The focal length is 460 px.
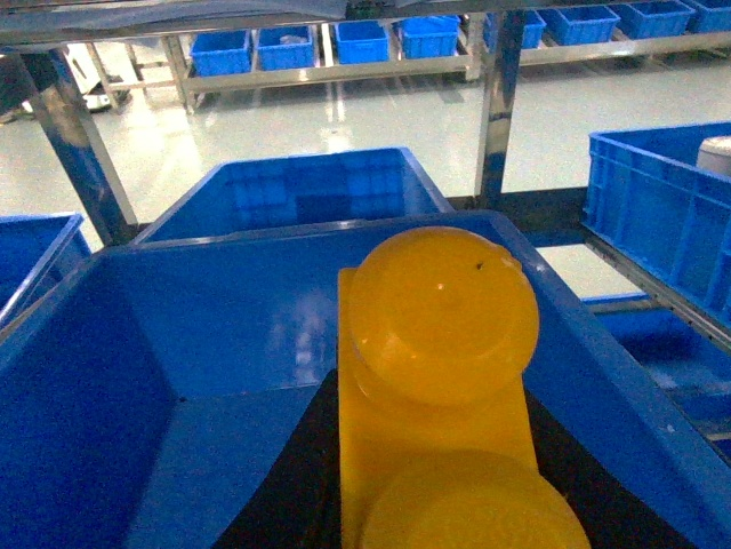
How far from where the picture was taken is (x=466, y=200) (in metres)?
0.827

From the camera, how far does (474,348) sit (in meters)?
0.062

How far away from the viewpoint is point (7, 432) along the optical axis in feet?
0.841

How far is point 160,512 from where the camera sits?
1.198 feet

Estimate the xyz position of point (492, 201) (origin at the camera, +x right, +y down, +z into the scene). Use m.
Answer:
(0.213, -0.150, 0.829)

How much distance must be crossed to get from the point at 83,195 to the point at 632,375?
82.8cm

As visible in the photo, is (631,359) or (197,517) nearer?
(631,359)

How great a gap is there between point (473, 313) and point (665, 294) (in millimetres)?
702

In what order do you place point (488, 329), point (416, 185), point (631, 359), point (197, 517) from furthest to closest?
point (416, 185)
point (197, 517)
point (631, 359)
point (488, 329)

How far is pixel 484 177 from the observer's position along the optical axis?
0.803 metres

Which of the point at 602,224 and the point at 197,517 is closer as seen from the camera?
the point at 197,517

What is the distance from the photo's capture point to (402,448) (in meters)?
0.067

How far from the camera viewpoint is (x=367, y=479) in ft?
0.216

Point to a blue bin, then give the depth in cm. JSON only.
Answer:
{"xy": [138, 344], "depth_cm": 40.8}

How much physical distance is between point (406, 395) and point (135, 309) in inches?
16.09

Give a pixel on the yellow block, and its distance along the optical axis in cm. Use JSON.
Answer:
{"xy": [440, 390], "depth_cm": 6.3}

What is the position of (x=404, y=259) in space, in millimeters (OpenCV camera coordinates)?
(4, -4, 67)

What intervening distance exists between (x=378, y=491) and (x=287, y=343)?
390 mm

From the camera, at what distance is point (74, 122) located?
68.9cm
